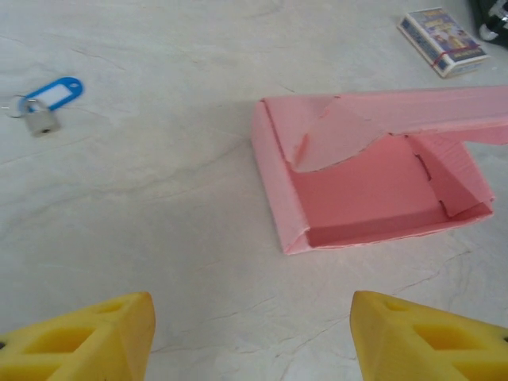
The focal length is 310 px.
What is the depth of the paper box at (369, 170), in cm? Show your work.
Actual span ≈ 16.0 cm
Opposite edges: (261, 176), (477, 166)
Span in pixels = sqrt((477 - 261)^2 + (176 - 166)^2) = 216 px
Distance from the camera = focal length * actual span / span in pixels = 310 * 16.0 / 216 = 23.0 cm
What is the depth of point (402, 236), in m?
0.217
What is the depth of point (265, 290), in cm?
20.4
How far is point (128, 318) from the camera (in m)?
0.076
